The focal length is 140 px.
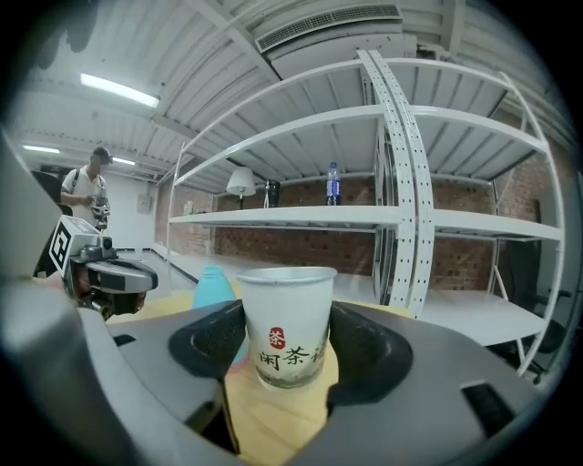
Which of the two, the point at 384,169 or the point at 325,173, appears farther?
the point at 325,173

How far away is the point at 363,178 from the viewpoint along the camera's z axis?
0.969 meters

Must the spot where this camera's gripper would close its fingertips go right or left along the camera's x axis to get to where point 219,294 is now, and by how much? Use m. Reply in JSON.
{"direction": "left", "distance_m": 0.076}

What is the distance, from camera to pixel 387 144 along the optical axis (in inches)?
31.31

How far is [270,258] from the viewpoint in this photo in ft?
4.449

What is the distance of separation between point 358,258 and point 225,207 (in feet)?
5.504

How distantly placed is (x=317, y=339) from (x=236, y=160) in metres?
1.093

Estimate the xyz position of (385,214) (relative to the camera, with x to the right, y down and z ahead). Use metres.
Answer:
(0.293, -0.061, 0.365)

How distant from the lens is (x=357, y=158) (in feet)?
2.538

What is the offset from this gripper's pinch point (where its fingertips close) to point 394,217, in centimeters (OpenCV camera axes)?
(32.4, -10.5, 24.5)

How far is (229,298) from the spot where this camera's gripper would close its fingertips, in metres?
0.087

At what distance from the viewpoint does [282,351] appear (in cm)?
7.3

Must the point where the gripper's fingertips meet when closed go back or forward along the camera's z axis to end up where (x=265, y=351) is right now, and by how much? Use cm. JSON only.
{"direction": "back", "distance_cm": 3.0}

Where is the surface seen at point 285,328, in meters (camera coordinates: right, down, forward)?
(-0.002, 0.055, 0.072)

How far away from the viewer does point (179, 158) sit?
1.253 metres

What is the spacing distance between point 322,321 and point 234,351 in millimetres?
61

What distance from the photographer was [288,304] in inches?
2.73

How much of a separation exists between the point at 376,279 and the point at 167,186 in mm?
5328

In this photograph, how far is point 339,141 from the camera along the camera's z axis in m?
0.641

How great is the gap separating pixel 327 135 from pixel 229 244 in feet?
5.167

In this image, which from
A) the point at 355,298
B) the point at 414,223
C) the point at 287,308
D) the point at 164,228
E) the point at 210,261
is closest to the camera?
the point at 287,308

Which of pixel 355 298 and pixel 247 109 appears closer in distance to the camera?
pixel 355 298

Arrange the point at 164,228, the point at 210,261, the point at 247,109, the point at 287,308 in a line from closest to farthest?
the point at 287,308
the point at 247,109
the point at 210,261
the point at 164,228

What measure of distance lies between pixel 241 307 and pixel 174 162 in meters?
4.994

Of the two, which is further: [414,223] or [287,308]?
[414,223]

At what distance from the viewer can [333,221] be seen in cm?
45.6

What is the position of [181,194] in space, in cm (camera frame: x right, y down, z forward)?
(-239.3, -89.8, 255.4)
